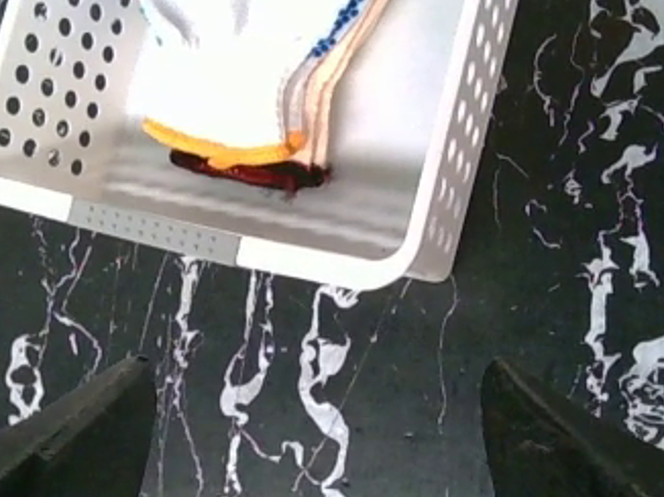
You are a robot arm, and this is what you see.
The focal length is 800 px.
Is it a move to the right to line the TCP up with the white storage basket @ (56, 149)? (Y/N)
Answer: N
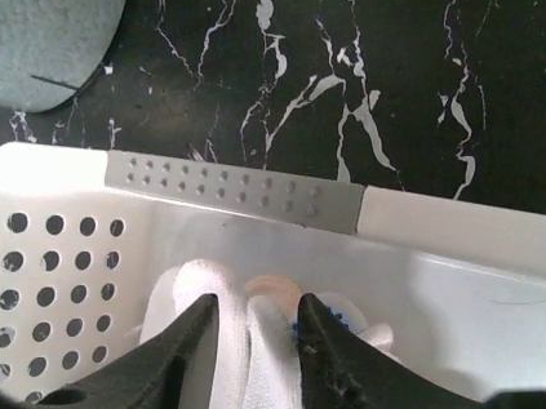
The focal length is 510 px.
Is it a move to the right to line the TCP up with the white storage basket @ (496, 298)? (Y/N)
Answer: Y
